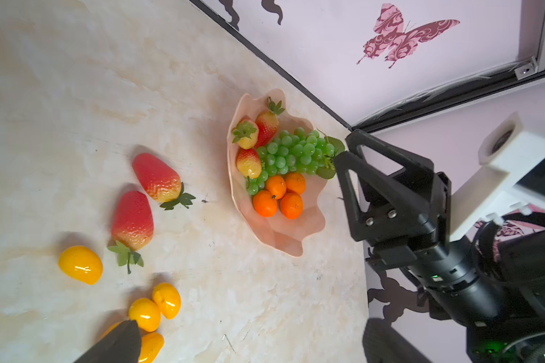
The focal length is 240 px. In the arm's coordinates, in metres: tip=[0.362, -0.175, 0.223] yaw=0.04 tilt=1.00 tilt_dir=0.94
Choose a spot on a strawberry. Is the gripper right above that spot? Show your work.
Strawberry: at (133, 220)
Where the gripper would land: (103, 293)
Error right in the image ~ 0.012 m
Error up in the image ~ 0.069 m
Image right, in the arm's axes = (cos(yaw), sin(yaw)) = (cos(0.04), sin(0.04)) = (0.999, 0.040)
Image up, in the arm's axes = (-sin(yaw), cos(yaw)) = (-0.040, 0.999)
Move = error right * image right + error up * image up = 0.012 * (0.999, 0.040) + 0.069 * (-0.040, 0.999) = (0.009, 0.069) m
Goal = tip + move = (0.362, -0.175) + (0.009, 0.069) = (0.371, -0.106) m
Length of the move = sqrt(0.009**2 + 0.069**2) = 0.070 m
Lined up (within 0.02 m)? 0.070 >= 0.02, so no
